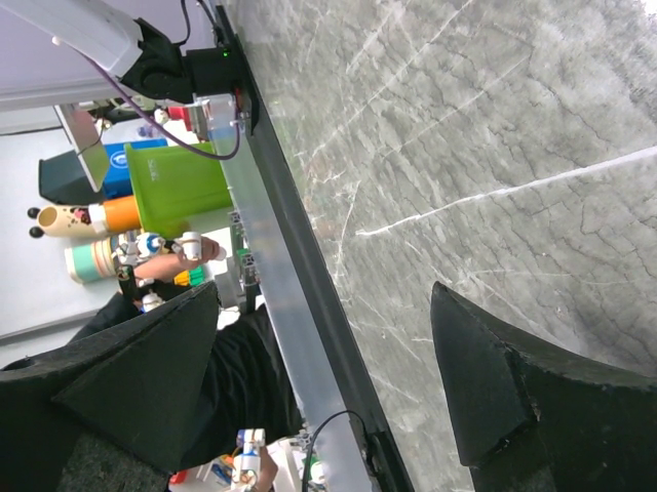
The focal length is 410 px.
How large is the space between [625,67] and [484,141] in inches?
2.36

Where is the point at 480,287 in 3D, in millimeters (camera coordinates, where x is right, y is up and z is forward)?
(68, -21, 191)

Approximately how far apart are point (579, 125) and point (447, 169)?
7.2cm

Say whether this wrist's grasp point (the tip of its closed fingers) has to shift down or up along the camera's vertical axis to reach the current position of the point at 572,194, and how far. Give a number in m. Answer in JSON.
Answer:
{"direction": "up", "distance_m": 0.035}

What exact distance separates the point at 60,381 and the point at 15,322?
3052 millimetres

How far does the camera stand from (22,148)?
2740 millimetres

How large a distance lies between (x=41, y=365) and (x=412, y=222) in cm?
19.3

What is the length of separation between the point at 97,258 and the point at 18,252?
0.498 metres

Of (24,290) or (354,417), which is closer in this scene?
(354,417)

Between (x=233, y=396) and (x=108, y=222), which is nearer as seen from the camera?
(x=233, y=396)

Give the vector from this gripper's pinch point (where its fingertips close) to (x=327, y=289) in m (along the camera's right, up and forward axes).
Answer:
(-0.004, -0.030, 0.282)

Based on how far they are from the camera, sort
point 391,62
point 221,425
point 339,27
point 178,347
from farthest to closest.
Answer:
point 221,425 > point 339,27 > point 391,62 > point 178,347

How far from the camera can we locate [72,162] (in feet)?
8.389

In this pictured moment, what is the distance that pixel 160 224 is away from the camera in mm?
1226

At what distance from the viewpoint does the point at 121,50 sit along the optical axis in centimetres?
48.0

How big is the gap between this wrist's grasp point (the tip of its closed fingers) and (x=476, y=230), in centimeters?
8.1

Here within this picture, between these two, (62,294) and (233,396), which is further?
(62,294)

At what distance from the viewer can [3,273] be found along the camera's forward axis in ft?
8.130

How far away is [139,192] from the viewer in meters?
1.211

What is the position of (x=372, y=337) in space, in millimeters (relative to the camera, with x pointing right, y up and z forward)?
(30, -80, 344)

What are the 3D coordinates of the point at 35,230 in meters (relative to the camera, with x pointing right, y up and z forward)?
(-1.928, 0.088, 2.554)

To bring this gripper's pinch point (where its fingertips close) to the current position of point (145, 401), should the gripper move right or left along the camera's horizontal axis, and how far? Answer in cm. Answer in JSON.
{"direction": "left", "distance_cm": 4.0}

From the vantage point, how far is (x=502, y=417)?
0.274 ft

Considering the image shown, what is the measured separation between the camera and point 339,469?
0.611 meters

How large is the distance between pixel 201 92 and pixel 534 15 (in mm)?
511

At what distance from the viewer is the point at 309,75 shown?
331 mm

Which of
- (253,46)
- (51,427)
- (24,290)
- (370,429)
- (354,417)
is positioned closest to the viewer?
(51,427)
